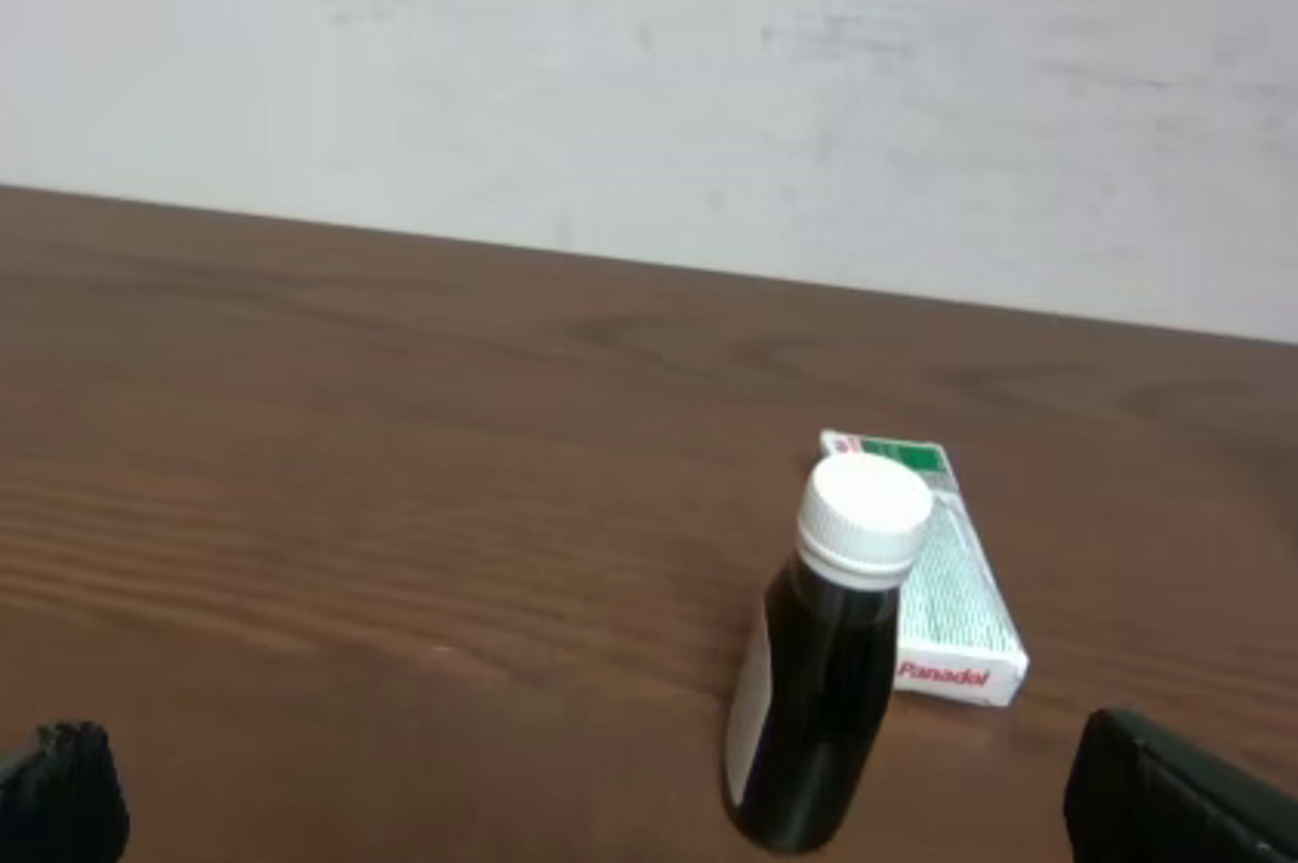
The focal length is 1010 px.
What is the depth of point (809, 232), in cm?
59.8
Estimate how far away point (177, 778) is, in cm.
28.4
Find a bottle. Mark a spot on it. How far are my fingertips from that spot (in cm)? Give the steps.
Where the fingertips would meet: pixel (562, 766), depth ≈ 9.5 cm
Bottle: pixel (815, 688), depth ≈ 25.0 cm
Ahead = object depth - fingertip depth = 25.0 - 9.5 = 15.5 cm
Right of the fingertips ≈ 6.1 cm
Down from the fingertips ≈ 3.5 cm
Straight-line distance = √(ahead² + right² + down²) = √(15.5² + 6.1² + 3.5²) = 17.0 cm
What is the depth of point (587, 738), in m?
0.308
